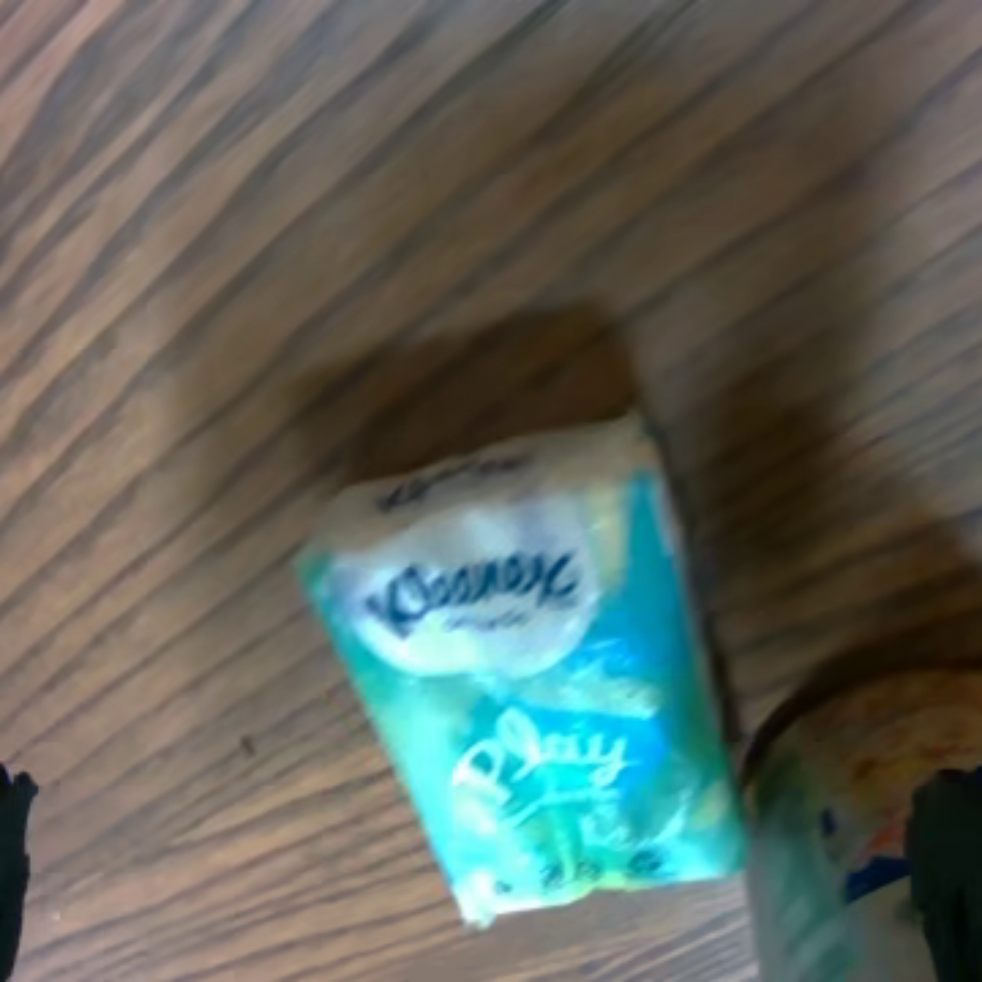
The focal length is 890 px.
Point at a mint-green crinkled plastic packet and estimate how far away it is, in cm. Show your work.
Location: (492, 563)
Opposite edges: (369, 713), (699, 640)
Apparent size = √((699 - 369)² + (713 - 640)²) = 338 px
True size ≈ 5.0 cm
Distance from the camera = focal length × true size / apparent size = 890 × 5.0 / 338 = 13.2 cm
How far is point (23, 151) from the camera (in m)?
0.13
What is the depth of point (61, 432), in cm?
14.9
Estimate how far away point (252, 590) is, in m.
0.16
